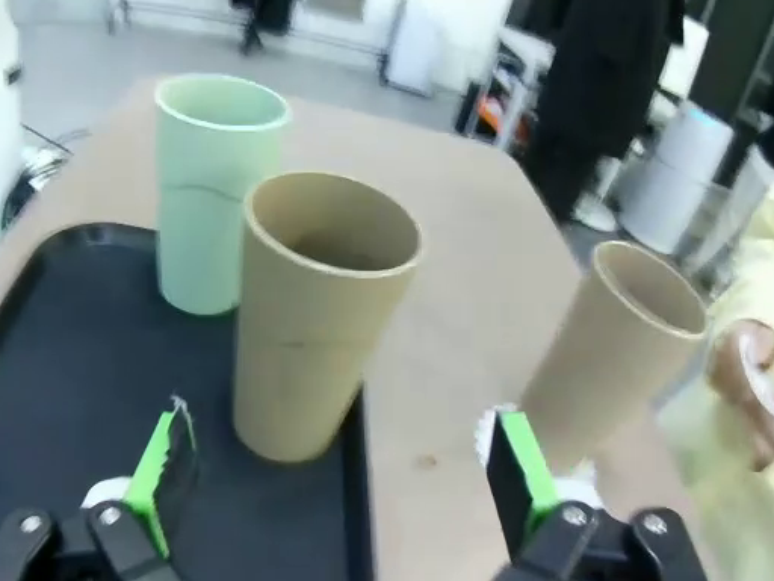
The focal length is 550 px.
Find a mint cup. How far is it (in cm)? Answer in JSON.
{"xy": [215, 186], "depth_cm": 32.4}
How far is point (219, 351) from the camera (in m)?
0.378
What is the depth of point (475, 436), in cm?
37.1
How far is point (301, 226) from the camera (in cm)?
29.3
